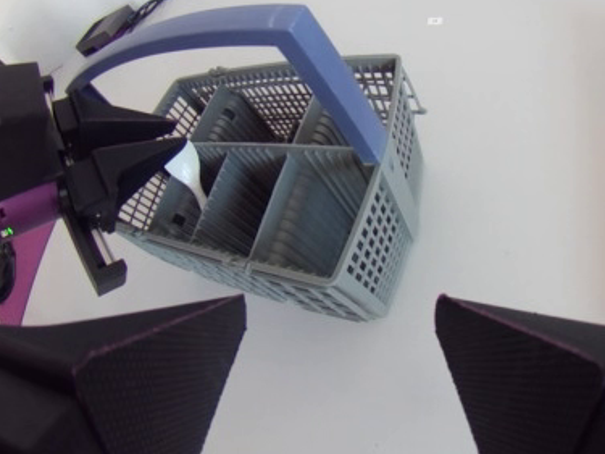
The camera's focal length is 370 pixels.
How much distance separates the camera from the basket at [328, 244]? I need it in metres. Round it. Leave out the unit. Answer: 0.26
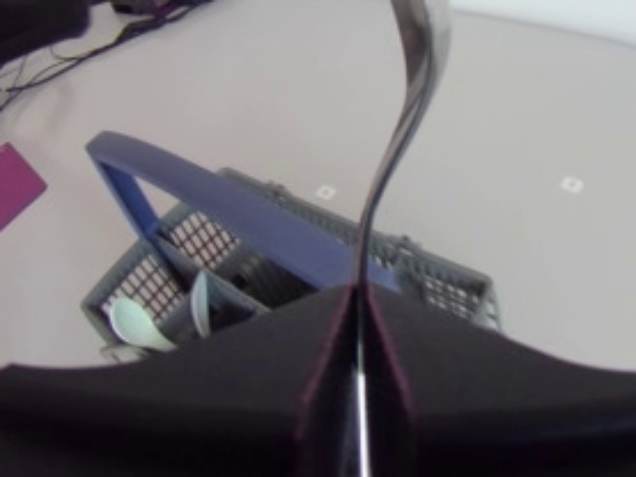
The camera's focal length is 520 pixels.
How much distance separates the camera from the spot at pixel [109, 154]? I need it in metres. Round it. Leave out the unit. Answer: 0.26
